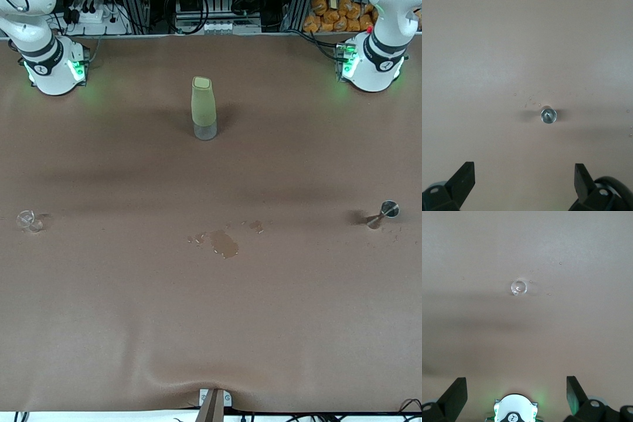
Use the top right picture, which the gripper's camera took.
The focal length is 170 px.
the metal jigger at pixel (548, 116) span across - 5.6 cm.
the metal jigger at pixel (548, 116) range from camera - 59.2 cm.
